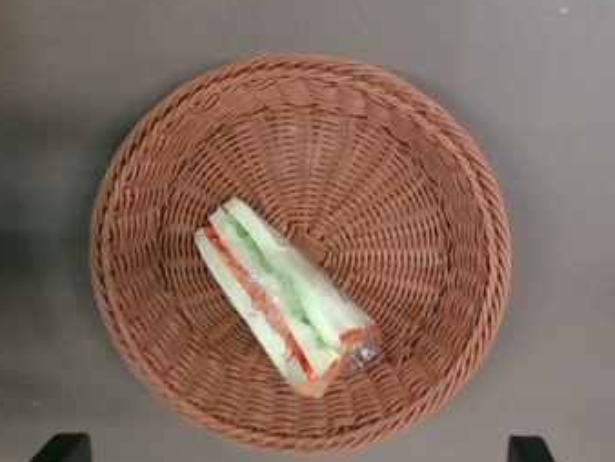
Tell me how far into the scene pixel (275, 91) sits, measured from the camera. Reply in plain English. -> About 480 millimeters.
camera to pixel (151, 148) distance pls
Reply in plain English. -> Close to 484 millimeters.
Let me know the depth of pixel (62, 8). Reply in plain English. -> Somewhere near 507 millimeters.
